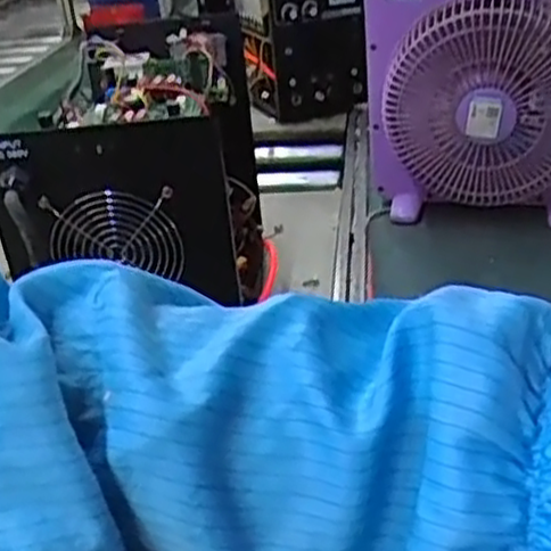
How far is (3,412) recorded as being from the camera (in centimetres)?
21.1

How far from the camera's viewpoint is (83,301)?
0.254 metres

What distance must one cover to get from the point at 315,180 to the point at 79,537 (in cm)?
117.3

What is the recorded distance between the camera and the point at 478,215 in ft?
3.451

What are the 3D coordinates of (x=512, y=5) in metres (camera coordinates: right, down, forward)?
(0.264, -0.300, 0.921)

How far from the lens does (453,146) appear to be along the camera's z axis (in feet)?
3.344

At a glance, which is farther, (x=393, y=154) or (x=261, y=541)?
(x=393, y=154)

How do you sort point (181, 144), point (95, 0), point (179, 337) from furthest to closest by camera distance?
point (95, 0) > point (181, 144) > point (179, 337)

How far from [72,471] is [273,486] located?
61 mm

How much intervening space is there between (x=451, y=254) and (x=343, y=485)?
810 mm

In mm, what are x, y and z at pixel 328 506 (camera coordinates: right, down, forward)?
(16, 68, 237)

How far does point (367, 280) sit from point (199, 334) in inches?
29.87

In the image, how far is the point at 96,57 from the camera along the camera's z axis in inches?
38.71

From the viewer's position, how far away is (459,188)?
3.447ft

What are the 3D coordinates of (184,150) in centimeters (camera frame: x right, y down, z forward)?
(-7.3, -10.0, 65.9)

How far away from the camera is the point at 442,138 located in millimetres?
1016

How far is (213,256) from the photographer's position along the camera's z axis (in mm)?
711

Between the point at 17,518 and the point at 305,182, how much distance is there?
1.166 metres

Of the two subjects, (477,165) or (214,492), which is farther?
(477,165)

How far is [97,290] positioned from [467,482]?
0.125 meters

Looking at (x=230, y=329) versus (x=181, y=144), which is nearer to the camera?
(x=230, y=329)

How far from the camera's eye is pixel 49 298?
9.84 inches

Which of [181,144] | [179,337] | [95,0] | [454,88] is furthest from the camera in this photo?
[95,0]
